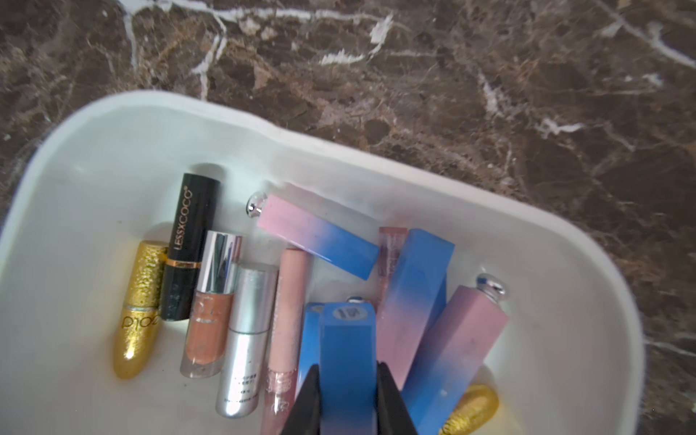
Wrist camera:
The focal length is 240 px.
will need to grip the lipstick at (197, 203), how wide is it 0.7 inches
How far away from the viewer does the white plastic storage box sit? 4.5 inches
